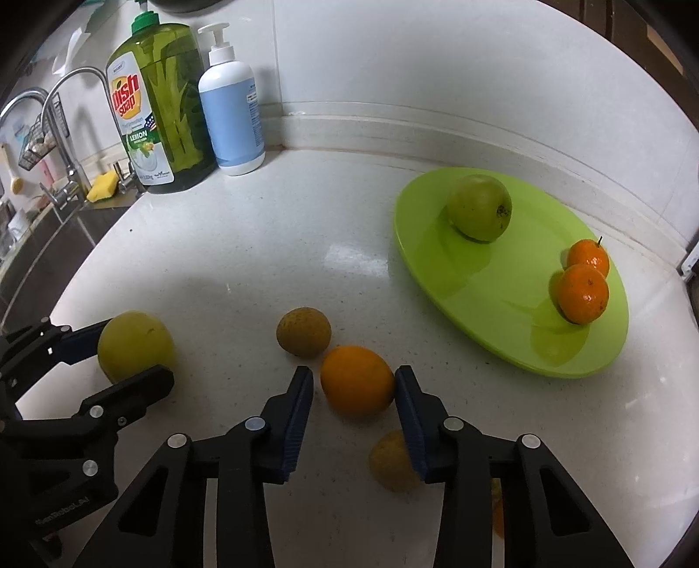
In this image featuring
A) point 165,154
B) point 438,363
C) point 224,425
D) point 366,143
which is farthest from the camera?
point 366,143

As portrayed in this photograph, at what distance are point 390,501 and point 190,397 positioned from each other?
121 millimetres

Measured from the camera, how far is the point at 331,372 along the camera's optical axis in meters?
0.12

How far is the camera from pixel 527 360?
0.12m

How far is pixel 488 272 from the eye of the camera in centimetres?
17.6

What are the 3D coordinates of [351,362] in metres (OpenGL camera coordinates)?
(-0.001, -0.026, -0.115)

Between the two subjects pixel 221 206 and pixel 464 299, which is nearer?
pixel 464 299

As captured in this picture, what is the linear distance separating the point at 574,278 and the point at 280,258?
0.21 meters

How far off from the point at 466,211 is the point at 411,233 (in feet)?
0.14

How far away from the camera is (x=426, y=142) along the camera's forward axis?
0.26 m

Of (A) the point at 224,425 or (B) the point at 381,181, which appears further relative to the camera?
(B) the point at 381,181

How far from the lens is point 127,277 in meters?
0.18

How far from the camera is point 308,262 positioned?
0.612 ft

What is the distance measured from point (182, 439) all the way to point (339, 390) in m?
0.07

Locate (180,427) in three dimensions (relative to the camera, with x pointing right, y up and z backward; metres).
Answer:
(-0.097, -0.071, -0.117)

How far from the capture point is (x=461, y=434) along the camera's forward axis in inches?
2.81

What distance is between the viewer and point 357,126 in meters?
0.27
